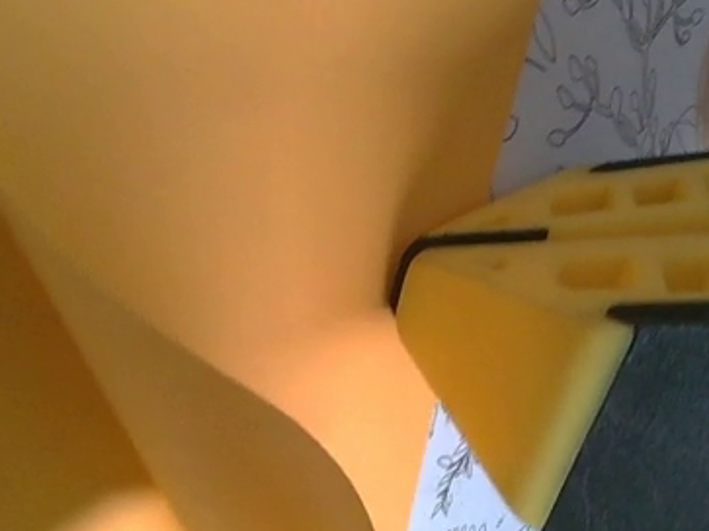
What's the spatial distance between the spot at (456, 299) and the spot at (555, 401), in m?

0.022 m

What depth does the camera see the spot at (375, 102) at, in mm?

111 mm

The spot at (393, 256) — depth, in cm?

12.2 cm

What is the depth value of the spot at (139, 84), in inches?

3.4 in

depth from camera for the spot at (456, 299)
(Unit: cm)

10.8 cm

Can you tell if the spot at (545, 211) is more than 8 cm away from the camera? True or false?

true

